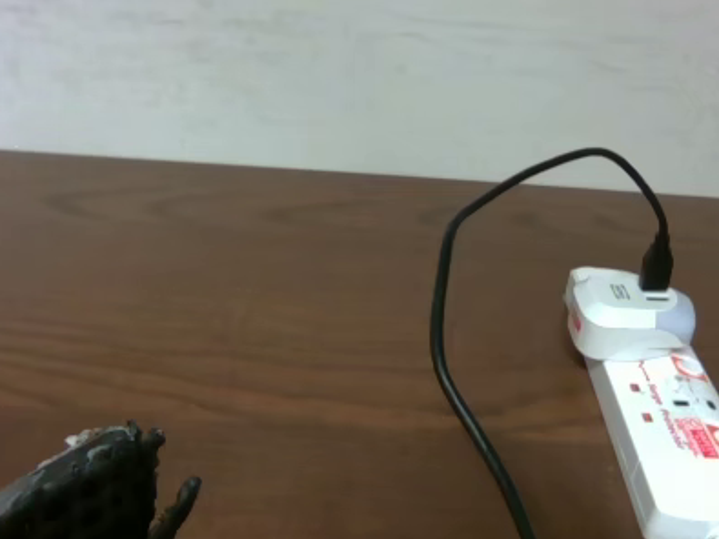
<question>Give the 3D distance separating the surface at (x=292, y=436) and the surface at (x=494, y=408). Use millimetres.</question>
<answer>About 114 millimetres, straight-line.</answer>
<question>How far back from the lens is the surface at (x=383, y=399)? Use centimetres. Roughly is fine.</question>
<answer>34 centimetres.</answer>
